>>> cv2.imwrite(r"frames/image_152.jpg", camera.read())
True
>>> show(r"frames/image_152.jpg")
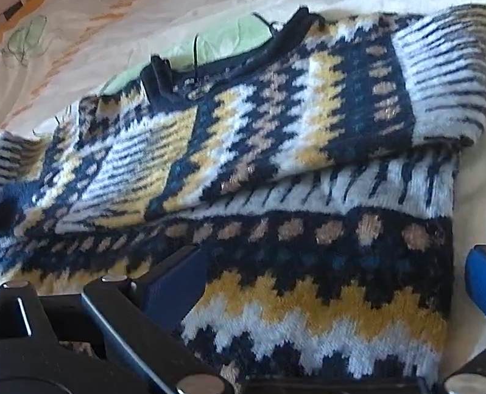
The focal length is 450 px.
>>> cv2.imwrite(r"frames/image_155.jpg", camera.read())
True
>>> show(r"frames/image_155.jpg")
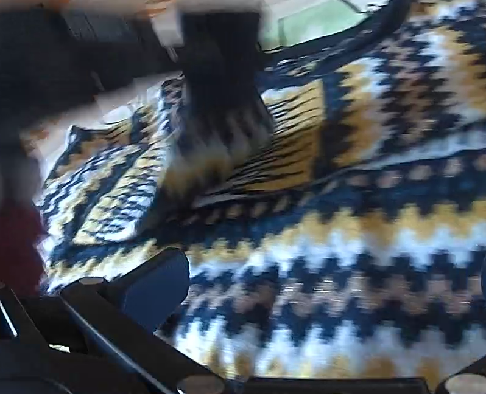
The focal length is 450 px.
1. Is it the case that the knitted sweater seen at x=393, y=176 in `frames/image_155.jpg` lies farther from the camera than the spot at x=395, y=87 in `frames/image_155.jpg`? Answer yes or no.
No
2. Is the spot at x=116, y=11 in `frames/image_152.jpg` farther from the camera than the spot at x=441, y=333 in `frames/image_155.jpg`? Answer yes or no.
Yes
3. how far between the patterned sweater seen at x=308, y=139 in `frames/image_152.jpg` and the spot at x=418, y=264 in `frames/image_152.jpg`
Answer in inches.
Around 3.6 inches
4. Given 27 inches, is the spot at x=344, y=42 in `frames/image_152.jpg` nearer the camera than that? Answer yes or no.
Yes
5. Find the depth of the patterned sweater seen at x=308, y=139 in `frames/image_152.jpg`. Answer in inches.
Around 8.4 inches
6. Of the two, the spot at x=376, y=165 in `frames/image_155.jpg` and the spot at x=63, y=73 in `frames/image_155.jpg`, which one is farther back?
The spot at x=376, y=165 in `frames/image_155.jpg`
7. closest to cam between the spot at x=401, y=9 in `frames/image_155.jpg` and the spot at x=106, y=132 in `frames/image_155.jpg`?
The spot at x=401, y=9 in `frames/image_155.jpg`
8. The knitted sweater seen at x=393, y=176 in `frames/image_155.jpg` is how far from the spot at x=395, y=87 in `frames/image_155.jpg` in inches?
Around 3.3 inches
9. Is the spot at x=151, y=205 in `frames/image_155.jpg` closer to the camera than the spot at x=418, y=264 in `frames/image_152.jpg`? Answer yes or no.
No
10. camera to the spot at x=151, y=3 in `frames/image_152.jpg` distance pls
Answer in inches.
Around 31.9 inches
